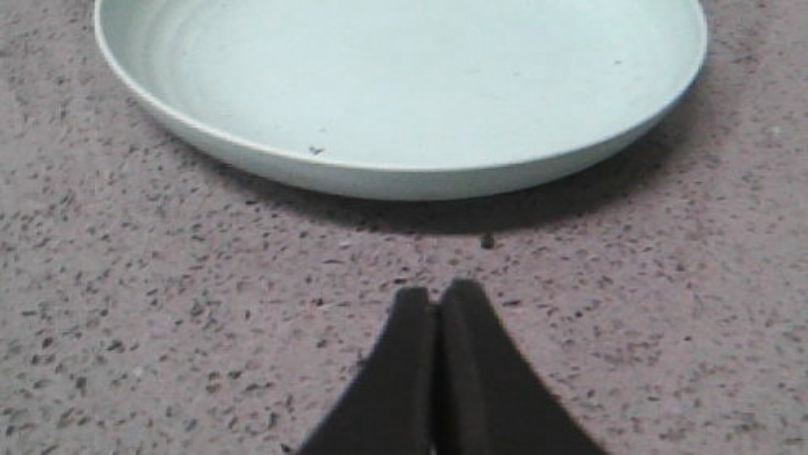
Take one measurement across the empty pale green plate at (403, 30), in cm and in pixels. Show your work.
Physical size ≈ 18.6 cm
Opposite edges: (97, 42), (707, 42)
Size in the image = 707 − 97 = 610 px
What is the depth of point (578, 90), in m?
0.272
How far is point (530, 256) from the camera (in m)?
0.213
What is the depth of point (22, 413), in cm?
16.7
